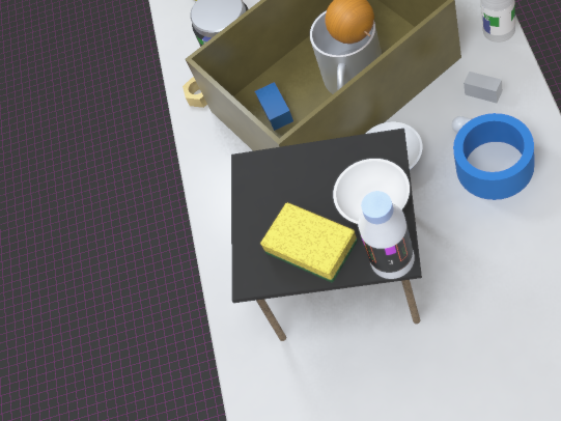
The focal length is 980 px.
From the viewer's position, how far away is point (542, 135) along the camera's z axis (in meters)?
1.257

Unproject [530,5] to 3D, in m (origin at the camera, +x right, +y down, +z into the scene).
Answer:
(0.652, -0.535, 2.526)

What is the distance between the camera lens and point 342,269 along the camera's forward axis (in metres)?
1.050

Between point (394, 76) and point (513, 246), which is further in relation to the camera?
point (394, 76)

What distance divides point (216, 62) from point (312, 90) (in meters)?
0.142

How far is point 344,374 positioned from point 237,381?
13.0 cm

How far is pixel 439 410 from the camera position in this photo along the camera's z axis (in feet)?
3.644

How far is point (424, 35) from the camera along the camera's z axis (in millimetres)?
1255

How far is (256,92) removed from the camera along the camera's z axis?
4.470ft

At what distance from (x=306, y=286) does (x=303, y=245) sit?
4.5 cm

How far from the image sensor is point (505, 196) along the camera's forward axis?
1.220 metres

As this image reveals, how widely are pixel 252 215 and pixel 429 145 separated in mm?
305

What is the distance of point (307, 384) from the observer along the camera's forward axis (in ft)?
3.818

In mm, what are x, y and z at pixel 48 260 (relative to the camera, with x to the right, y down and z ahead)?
(-574, 125, 2472)

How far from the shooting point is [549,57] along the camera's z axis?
7.978 feet
